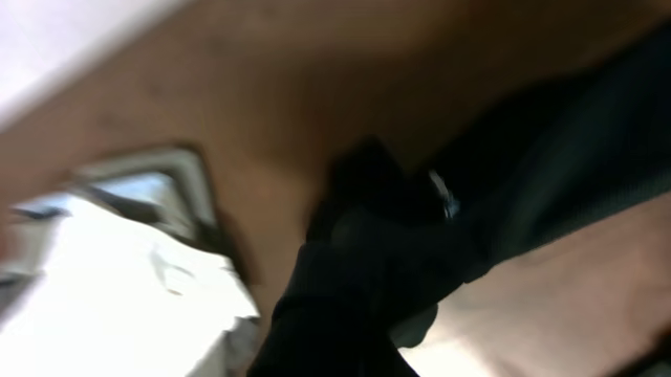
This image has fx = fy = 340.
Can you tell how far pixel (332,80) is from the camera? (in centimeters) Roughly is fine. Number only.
46
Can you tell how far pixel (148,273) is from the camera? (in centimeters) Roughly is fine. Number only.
34
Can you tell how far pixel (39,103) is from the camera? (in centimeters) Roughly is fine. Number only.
50
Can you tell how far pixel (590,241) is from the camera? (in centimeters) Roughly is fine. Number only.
41
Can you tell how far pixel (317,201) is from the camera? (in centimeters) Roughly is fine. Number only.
44
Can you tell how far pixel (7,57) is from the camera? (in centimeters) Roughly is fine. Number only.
44
